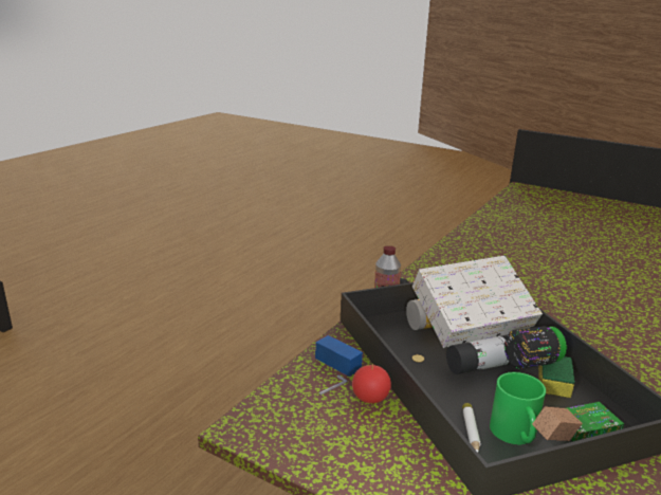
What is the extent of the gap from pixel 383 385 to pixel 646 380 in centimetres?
56.9

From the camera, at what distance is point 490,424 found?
3.648 feet

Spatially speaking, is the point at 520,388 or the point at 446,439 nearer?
the point at 446,439

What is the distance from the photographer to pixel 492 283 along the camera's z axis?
1335 millimetres

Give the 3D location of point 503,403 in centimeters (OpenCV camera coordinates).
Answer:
(29.9, 27.0, 105.9)

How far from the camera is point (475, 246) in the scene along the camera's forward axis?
75.13 inches

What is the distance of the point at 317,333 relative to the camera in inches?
107.97

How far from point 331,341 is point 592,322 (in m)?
0.661

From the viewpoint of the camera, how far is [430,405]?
3.492 ft

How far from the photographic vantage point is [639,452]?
1041 mm

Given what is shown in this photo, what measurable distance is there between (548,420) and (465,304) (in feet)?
1.125

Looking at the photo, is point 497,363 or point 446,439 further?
point 497,363

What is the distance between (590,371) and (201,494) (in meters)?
1.206

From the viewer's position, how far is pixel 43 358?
98.28 inches

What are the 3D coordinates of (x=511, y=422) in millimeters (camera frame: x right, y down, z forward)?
(312, 303, 1059)

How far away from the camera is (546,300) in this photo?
1.589 m
